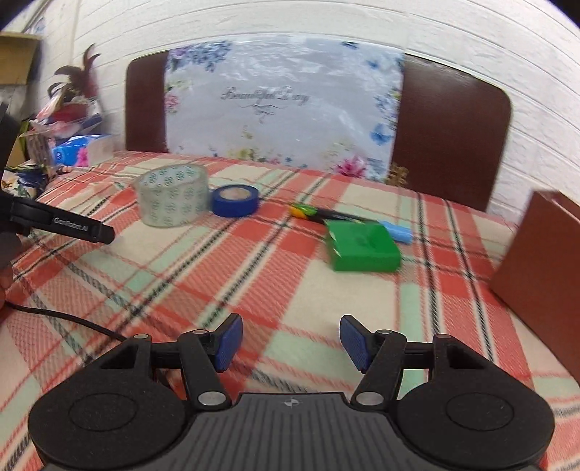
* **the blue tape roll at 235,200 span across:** 6 centimetres.
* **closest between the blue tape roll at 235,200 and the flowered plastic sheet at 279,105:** The blue tape roll.
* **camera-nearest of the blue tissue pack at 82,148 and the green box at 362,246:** The green box.
